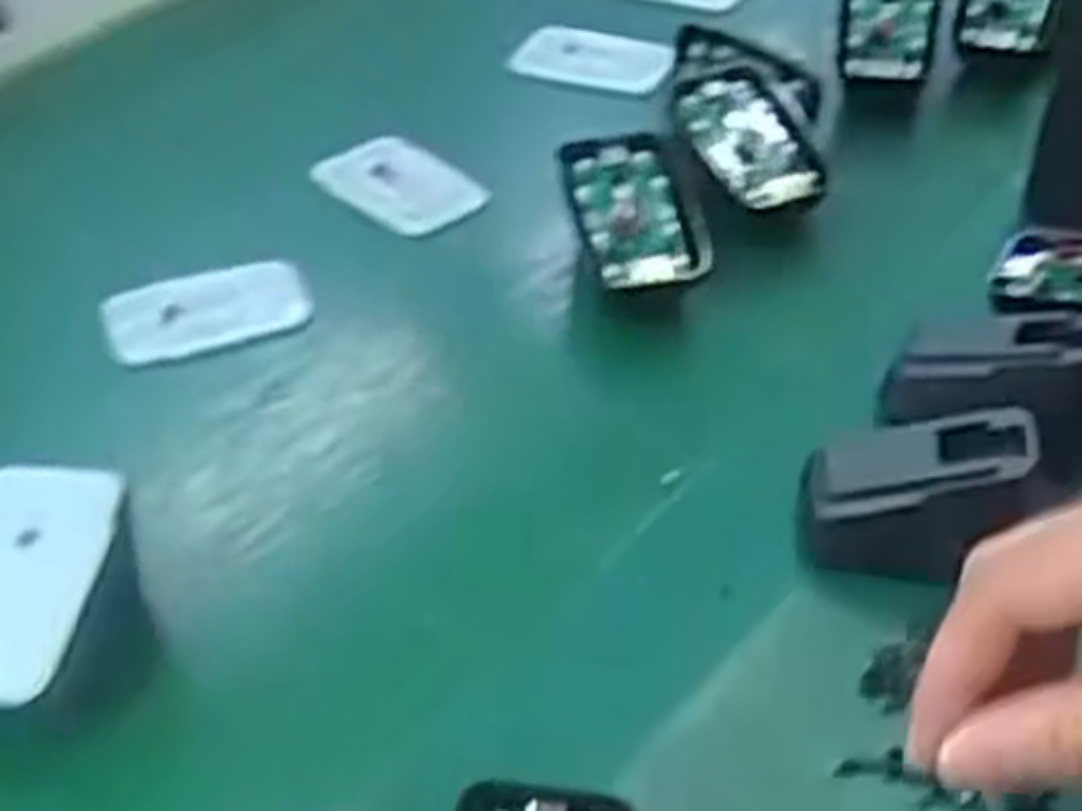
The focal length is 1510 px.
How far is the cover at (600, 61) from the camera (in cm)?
68.1
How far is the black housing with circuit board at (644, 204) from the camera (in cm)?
54.3
